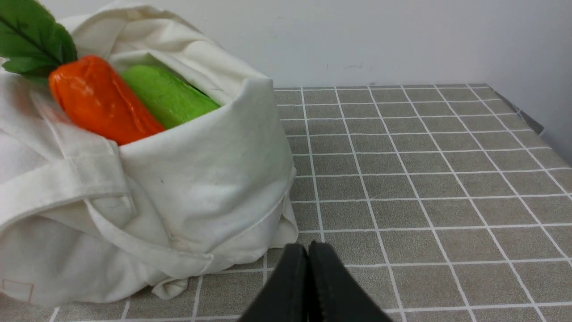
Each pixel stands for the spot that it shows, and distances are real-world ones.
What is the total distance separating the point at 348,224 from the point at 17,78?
0.279 meters

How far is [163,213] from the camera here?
0.855ft

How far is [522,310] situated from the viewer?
311mm

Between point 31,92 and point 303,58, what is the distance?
40.3 centimetres

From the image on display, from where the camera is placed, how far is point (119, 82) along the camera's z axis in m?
0.257

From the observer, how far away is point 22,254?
0.210 metres

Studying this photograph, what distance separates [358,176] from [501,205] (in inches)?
5.70

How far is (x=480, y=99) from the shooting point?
0.592 metres

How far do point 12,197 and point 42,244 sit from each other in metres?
0.032

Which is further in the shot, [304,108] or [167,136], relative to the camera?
[304,108]

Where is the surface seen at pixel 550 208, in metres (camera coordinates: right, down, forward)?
(0.254, 0.040, 0.405)

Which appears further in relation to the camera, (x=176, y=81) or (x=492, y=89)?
(x=492, y=89)

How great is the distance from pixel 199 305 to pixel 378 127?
0.328 meters

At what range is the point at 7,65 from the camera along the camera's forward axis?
0.233m

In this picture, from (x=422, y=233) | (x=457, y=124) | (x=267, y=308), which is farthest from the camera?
(x=457, y=124)

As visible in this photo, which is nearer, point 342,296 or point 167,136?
point 342,296

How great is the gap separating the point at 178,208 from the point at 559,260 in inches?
12.62

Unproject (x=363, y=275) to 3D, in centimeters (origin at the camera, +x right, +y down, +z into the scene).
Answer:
(5.7, 8.8, 33.6)

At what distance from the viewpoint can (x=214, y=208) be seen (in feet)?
0.867

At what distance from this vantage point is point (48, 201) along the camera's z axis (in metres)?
0.197

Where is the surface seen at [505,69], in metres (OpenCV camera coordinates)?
(0.321, -0.150, 0.620)

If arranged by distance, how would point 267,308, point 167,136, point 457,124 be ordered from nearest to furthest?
point 267,308 → point 167,136 → point 457,124

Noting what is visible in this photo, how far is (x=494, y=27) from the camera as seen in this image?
1.892ft
